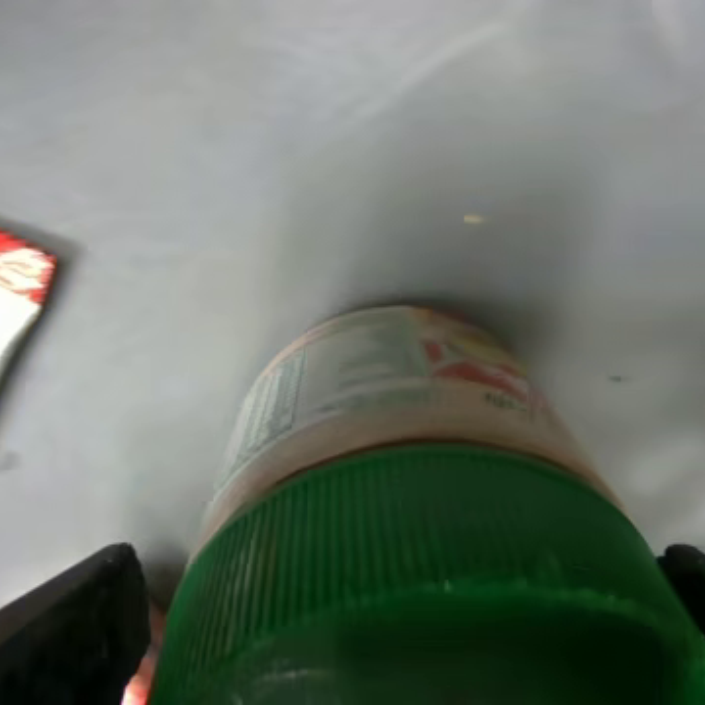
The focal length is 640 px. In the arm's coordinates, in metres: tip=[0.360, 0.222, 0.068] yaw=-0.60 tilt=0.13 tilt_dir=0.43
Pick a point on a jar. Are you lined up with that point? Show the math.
Jar: at (361, 392)
Where the gripper would land: (385, 424)
Offset right in the picture: about -0.005 m
Offset up in the picture: about 0.027 m
Picture right, in the arm's axes = (cos(yaw), sin(yaw)) = (cos(-0.60), sin(-0.60)) = (0.825, -0.565)
Picture up, in the arm's axes = (-sin(yaw), cos(yaw)) = (0.565, 0.825)
Move = offset right * picture right + offset up * picture up = -0.005 * (0.825, -0.565) + 0.027 * (0.565, 0.825) = (0.011, 0.025) m
New position = tip + move = (0.360, 0.222) + (0.011, 0.025) = (0.371, 0.247) m
Length of the move = sqrt(0.011^2 + 0.025^2) = 0.027 m
Lined up (within 0.02 m)? 0.027 >= 0.02, so no
